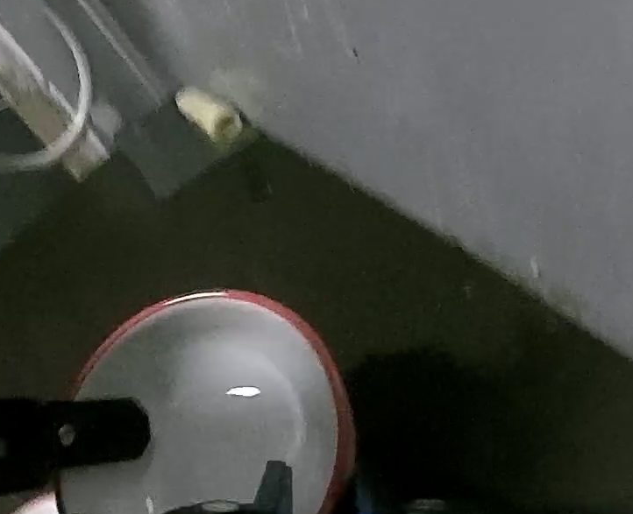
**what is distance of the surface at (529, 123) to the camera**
roughly 15.3 cm

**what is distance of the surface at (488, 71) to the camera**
roughly 15.3 cm

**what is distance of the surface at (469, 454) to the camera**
roughly 18.5 cm

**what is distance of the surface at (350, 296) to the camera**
roughly 26.2 cm

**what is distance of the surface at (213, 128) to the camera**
roughly 43.8 cm

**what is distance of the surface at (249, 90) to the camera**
roughly 37.5 cm

